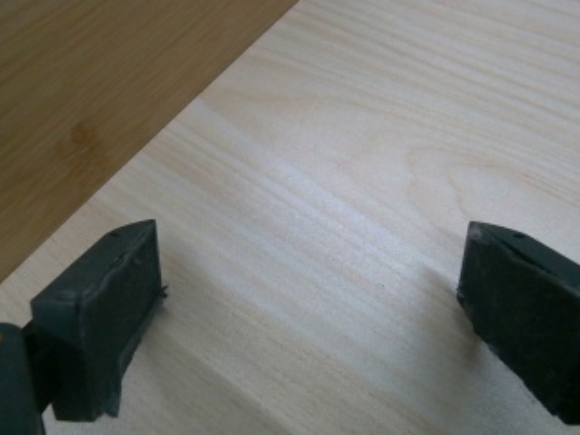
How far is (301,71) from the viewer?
145 millimetres

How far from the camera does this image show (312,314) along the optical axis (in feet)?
0.33

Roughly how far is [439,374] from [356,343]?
0.067 feet

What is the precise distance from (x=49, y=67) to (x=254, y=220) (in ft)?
0.20

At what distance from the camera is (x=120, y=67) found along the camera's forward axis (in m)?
0.10

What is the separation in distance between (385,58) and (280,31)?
43 millimetres

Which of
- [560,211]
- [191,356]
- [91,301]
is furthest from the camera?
[560,211]

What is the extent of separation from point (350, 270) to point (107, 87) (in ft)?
0.27

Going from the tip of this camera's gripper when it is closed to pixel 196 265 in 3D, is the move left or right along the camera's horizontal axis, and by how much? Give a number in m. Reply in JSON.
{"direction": "left", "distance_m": 0.030}

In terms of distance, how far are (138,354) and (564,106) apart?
0.517ft

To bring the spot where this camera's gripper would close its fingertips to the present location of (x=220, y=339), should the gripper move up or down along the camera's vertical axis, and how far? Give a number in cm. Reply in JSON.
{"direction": "down", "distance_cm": 2.4}

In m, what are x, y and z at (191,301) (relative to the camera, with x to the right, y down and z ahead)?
(-0.026, 0.022, 0.102)

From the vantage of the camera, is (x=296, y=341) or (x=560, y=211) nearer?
(x=296, y=341)

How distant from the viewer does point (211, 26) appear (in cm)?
12.6

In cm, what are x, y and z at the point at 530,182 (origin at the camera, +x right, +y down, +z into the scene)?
(7.4, -1.1, 12.3)

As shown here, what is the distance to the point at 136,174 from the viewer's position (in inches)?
4.75

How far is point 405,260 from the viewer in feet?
0.36

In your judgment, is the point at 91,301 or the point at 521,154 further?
the point at 521,154

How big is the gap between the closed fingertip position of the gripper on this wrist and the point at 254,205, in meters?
0.02

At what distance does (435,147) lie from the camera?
129mm

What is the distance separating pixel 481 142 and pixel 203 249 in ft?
0.31

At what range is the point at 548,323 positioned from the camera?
6.6cm

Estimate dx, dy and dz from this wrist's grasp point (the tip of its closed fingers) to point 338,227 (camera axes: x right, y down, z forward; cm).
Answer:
(0.9, -0.4, 0.1)

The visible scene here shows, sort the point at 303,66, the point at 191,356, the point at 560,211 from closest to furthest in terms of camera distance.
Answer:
the point at 191,356 → the point at 560,211 → the point at 303,66

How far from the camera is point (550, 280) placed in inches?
2.59

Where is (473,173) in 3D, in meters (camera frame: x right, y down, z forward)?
(0.057, -0.014, 0.125)
